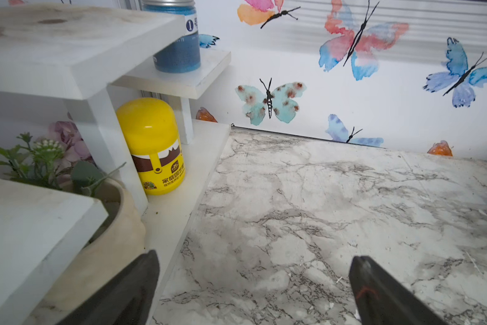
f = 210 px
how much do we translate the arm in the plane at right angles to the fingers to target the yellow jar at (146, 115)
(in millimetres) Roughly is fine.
Approximately 129 mm to the left and 6 mm up.

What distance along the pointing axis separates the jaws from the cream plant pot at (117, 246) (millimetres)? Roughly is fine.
The cream plant pot: 69 mm.

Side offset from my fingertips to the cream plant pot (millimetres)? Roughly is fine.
Around 125 mm to the left.

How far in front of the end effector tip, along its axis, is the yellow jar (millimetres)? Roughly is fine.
Approx. 178 mm.

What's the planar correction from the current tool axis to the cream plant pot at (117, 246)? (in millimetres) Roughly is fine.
The alignment correction needed for the cream plant pot at (117, 246) in the gripper's frame is 125 mm to the left and 75 mm down.

